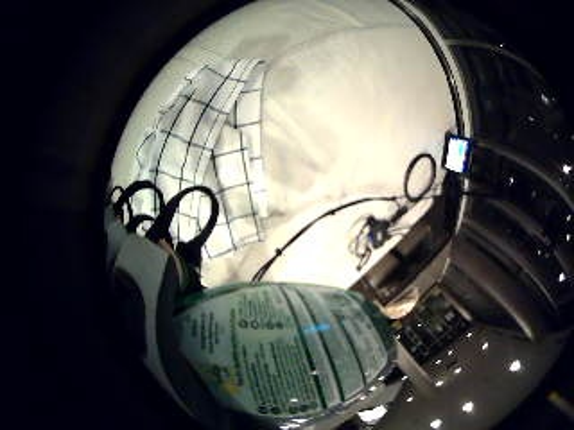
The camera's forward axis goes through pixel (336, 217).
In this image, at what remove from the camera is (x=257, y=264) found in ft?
0.866

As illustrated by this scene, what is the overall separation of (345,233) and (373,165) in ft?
0.542

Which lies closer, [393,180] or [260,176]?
[260,176]

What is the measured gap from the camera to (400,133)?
27.8cm

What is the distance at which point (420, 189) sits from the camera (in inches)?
15.35

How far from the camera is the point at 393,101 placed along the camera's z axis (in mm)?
233

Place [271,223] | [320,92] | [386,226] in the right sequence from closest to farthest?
[320,92], [271,223], [386,226]

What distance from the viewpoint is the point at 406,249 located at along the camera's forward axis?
1218 millimetres

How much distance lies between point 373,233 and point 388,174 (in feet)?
0.489

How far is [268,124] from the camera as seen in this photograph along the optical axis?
6.80 inches

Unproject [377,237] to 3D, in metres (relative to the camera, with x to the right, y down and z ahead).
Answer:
(0.105, 0.053, 0.365)

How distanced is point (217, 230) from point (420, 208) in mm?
545

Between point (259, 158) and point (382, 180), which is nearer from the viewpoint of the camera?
point (259, 158)

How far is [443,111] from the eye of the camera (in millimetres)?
300

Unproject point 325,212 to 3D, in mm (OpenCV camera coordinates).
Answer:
(-22, -9, 290)

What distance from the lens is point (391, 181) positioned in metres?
0.330

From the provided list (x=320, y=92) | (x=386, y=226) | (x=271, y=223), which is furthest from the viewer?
(x=386, y=226)

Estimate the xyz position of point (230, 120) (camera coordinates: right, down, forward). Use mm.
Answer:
(-152, -138, 143)

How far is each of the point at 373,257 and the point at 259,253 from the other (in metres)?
0.323

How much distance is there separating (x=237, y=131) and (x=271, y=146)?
59mm

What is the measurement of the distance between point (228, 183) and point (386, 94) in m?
0.336

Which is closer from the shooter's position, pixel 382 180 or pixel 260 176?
pixel 260 176

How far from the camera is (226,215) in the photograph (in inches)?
7.83
